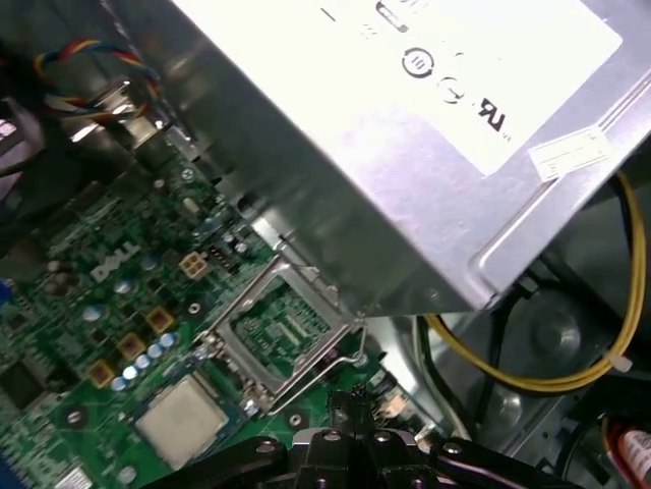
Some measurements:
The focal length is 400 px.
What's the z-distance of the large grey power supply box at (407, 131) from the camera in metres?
0.075

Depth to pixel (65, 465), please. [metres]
0.189

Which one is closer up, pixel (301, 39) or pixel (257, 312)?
pixel (301, 39)

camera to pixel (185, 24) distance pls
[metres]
0.082

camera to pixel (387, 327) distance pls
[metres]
0.218

